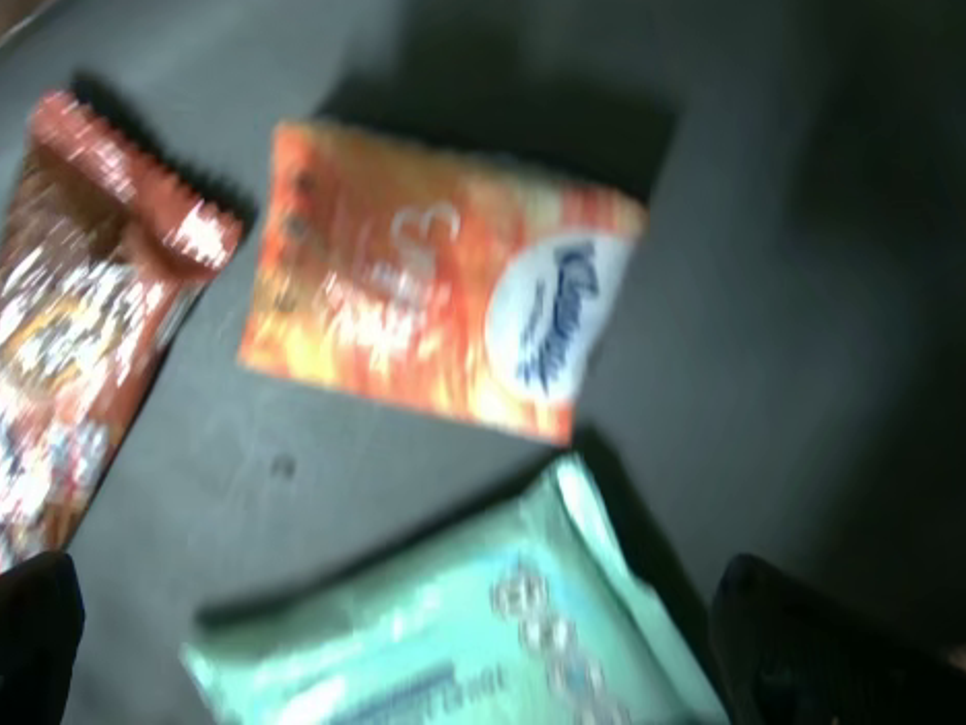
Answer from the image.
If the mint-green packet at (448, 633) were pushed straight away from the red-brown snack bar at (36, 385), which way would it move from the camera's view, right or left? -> right
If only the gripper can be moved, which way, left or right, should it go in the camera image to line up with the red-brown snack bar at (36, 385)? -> left
